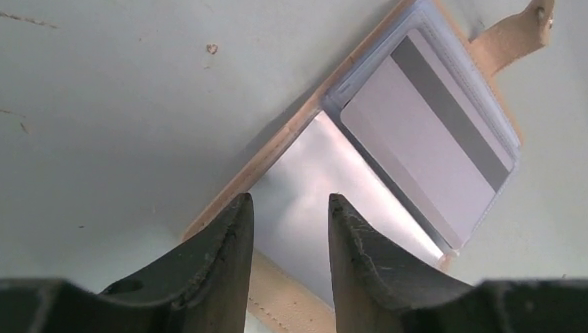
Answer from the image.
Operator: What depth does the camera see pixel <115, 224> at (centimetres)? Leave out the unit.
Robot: 14.2
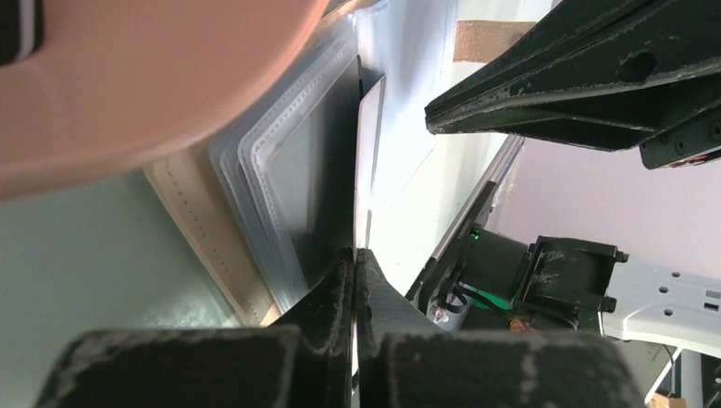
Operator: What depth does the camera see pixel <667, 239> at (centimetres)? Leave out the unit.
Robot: 62.9
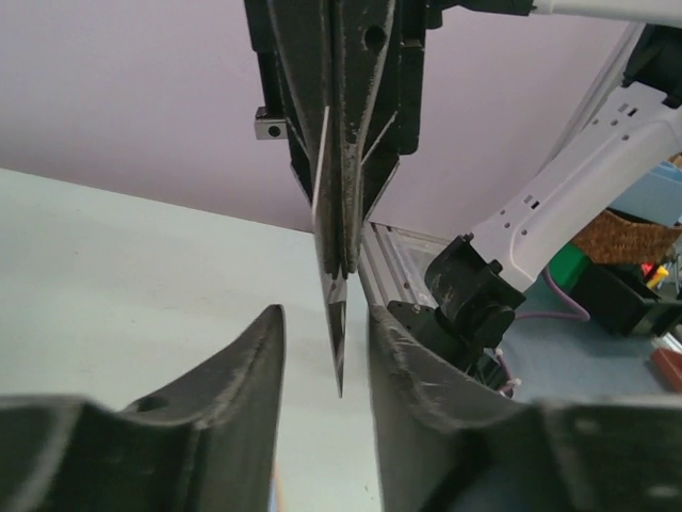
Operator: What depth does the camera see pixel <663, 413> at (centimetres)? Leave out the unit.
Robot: 3.3
